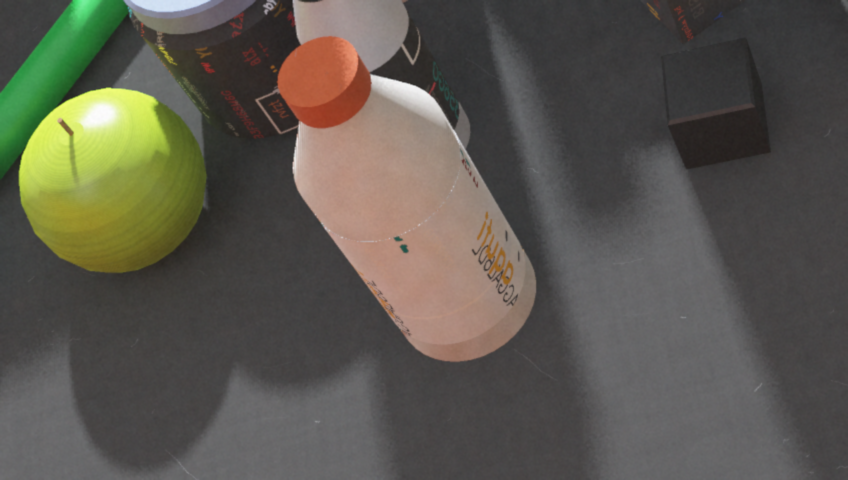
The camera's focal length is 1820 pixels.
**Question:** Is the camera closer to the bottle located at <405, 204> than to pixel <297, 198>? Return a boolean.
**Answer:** True

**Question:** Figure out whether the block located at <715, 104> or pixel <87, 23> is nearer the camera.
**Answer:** It's the block located at <715, 104>.

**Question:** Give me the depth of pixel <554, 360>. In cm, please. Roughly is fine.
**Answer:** The depth is 72 centimetres.

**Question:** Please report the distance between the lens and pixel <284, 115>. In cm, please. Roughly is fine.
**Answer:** Depth: 82 centimetres.

